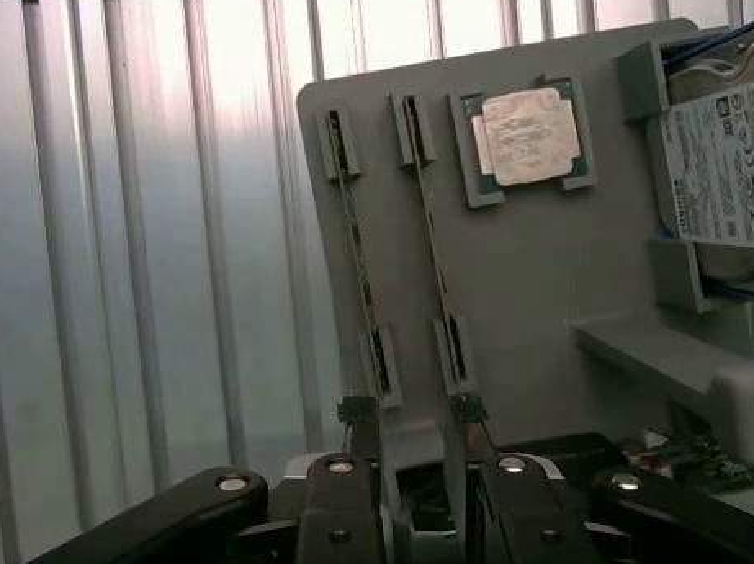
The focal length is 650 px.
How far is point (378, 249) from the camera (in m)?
0.320
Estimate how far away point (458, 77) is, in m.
0.320
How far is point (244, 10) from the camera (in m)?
0.324
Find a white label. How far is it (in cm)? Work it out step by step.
Position in the image: (715, 141)
Edge pixels: (707, 97), (732, 244)
Apparent size = sqrt((732 - 707)**2 + (244 - 97)**2) = 149 px
True size ~ 6.0 cm
Depth = focal length * true size / apparent size = 650 * 6.0 / 149 = 26.2 cm
